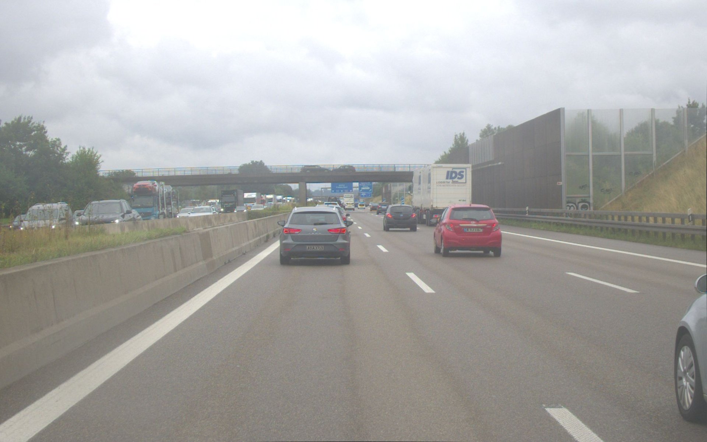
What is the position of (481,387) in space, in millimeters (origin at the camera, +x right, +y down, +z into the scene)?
(1080, 1411, 10490)

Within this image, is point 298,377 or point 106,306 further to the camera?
point 106,306

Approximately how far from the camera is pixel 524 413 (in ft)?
30.1

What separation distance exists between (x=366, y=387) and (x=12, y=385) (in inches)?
113

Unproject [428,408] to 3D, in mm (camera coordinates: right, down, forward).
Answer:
(573, 1422, 9407)

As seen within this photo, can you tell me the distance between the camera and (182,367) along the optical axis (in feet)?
38.0

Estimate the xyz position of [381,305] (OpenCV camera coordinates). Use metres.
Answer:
(0.45, 1.31, 18.73)

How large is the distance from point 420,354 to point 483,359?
694mm

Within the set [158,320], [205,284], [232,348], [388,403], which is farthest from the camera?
[205,284]

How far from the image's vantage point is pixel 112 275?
1508 centimetres

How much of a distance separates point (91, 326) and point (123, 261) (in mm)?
2823

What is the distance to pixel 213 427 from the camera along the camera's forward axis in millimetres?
8553

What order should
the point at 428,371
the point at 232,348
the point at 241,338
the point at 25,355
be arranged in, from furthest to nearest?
the point at 241,338, the point at 232,348, the point at 428,371, the point at 25,355

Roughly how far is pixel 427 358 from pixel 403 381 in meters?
1.46

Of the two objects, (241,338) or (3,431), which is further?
(241,338)

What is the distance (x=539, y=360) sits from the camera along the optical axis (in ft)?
40.3

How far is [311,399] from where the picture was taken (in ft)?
32.0

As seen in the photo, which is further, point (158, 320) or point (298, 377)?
point (158, 320)

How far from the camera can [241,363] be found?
1194cm

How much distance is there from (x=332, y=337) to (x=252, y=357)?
194cm

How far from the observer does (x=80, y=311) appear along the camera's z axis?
43.5 ft

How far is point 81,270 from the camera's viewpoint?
44.3 ft

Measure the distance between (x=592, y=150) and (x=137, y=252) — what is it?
209ft
